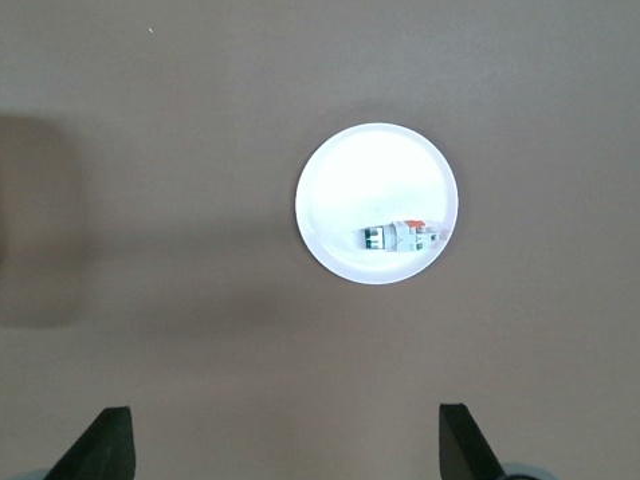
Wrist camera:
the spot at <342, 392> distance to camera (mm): 652
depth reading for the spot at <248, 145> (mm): 598
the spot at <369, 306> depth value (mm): 631
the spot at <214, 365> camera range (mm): 647
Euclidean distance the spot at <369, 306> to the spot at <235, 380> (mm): 191
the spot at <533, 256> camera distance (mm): 618
